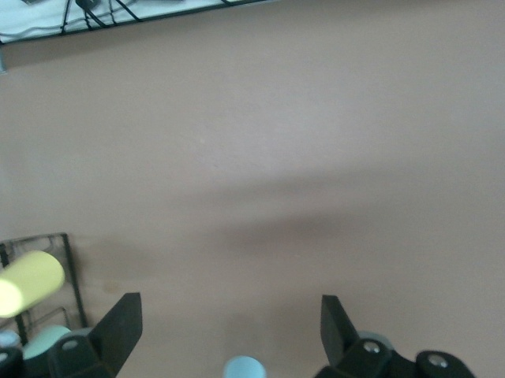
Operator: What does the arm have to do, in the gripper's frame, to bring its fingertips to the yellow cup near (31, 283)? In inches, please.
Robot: 12.2 left / 4.2 down / 10.6 forward
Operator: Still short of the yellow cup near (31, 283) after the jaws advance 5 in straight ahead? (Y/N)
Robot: Y.
